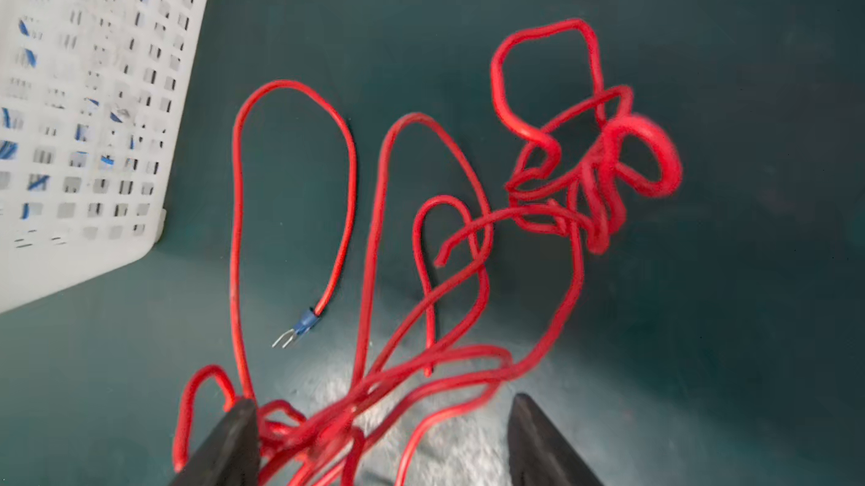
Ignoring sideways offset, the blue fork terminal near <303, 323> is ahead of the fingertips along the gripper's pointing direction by 7.9 centimeters.
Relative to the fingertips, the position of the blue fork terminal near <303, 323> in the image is higher.
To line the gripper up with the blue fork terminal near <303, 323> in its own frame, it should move 3.4 centimeters to the left and 5.0 centimeters down.
